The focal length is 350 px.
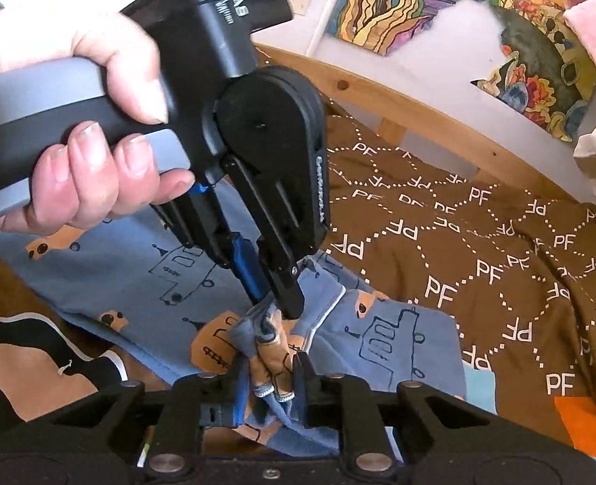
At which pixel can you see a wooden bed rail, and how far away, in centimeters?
[408, 107], 55.6 centimeters

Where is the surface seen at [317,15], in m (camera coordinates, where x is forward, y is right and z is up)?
(0.585, 0.045, 0.445)

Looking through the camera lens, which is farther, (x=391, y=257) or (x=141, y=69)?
(x=391, y=257)

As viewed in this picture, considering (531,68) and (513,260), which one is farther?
(531,68)

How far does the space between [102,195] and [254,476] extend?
96 millimetres

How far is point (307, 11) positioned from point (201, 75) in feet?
2.037

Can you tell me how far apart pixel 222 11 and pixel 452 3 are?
2.105 ft

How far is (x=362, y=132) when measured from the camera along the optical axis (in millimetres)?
550

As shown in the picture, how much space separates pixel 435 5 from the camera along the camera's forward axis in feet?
1.702

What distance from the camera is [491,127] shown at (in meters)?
0.576

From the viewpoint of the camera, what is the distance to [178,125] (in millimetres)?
125

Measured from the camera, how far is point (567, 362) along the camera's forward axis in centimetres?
26.9

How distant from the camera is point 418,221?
379 millimetres

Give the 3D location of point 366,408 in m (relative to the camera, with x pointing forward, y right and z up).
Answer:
(0.075, 0.017, -0.038)

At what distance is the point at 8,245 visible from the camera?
184 mm

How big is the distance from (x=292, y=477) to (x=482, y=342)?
12.28 inches

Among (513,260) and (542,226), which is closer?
(513,260)

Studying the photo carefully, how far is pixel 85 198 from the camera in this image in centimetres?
9.9
